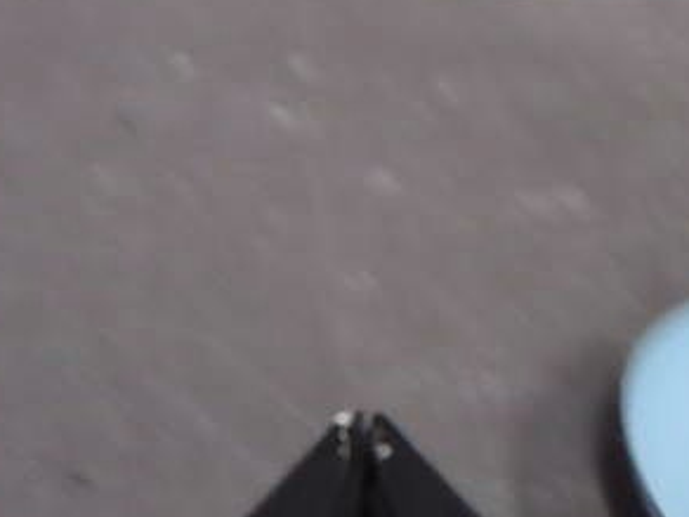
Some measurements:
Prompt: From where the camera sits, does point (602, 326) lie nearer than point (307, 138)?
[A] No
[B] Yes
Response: B

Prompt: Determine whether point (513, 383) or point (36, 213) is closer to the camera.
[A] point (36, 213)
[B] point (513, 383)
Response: B

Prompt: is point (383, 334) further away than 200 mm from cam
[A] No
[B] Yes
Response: B

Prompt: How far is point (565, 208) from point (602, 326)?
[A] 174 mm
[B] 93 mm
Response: B

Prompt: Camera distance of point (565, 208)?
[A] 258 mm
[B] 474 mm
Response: B

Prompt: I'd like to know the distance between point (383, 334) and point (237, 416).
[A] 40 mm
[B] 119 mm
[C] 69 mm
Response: C

